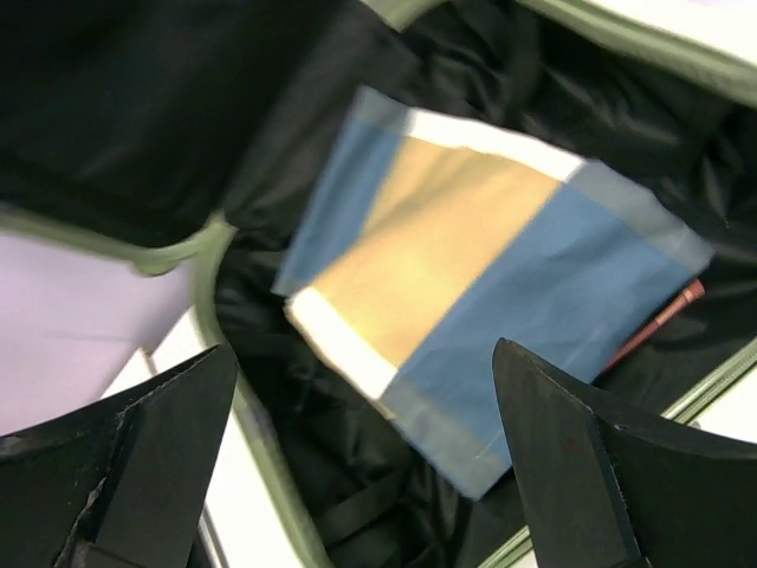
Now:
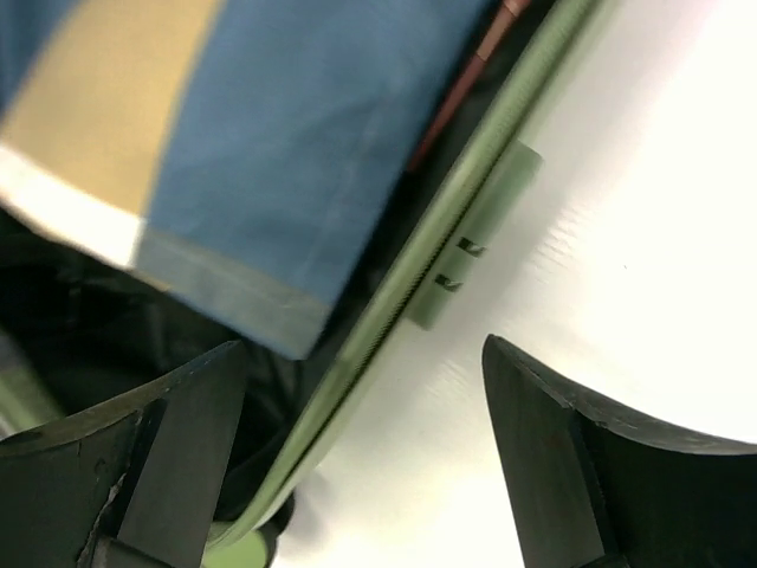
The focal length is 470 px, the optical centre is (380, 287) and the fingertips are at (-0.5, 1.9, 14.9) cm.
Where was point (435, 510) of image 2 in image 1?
out of view
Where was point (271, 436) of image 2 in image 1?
[423, 548]
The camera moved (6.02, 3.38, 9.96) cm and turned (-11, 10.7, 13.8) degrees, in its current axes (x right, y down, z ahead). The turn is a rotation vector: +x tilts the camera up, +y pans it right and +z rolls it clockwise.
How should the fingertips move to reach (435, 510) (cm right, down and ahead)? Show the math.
Match in image 1: out of view, so can't triangulate
Depth by eye ≈ 29.8 cm
Right of the camera ≈ 3.5 cm
Down from the camera ≈ 14.3 cm
Offset = (right, down, depth) - fingertips = (3.5, 14.3, 29.8) - (-0.5, 1.9, 14.9) = (4.0, 12.4, 14.9) cm
Between the fingers? no
